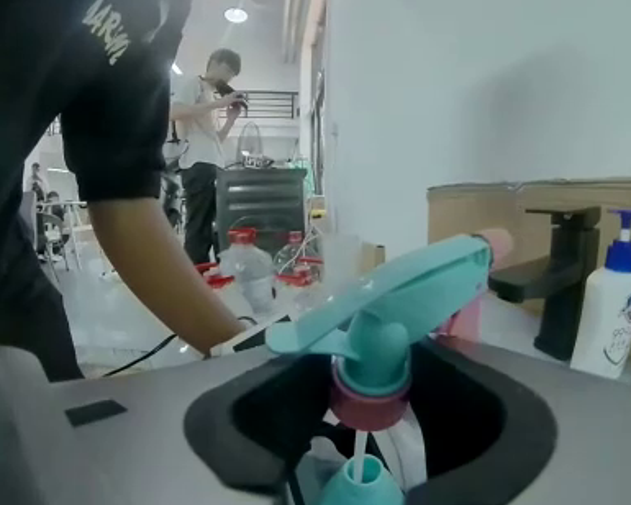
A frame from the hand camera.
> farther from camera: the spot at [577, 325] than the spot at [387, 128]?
No
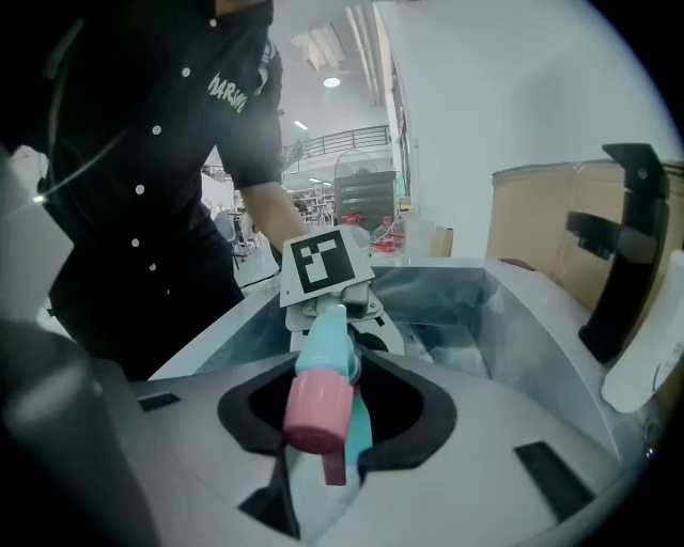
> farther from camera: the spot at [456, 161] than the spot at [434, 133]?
No
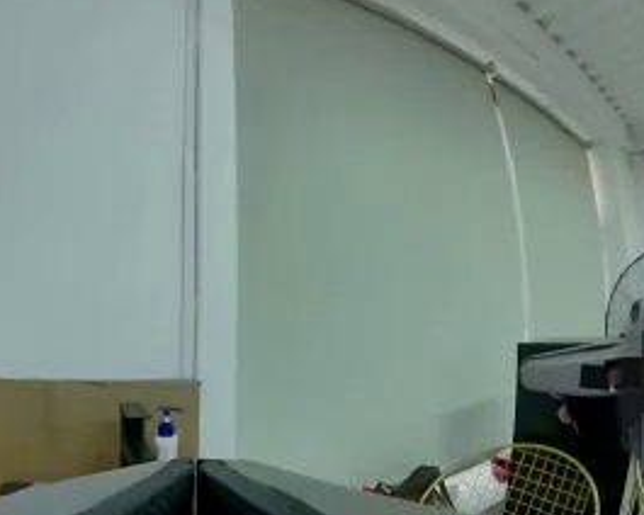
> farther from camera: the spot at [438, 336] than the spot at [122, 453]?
Yes
